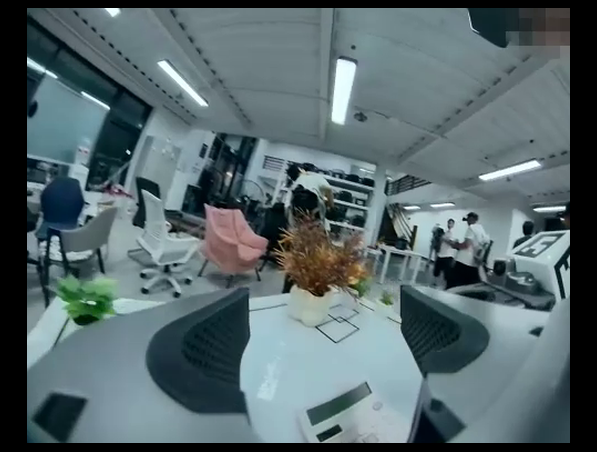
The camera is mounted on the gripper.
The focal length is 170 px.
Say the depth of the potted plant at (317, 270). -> 1.1 feet
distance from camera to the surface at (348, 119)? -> 8.1 feet
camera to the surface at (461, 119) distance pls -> 4.3 feet
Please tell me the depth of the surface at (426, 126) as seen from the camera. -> 6.3 feet
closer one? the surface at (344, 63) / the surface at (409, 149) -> the surface at (344, 63)
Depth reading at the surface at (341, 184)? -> 10.3 feet
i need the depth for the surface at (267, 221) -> 9.8 feet
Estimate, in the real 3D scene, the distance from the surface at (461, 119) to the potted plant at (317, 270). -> 9.0 feet
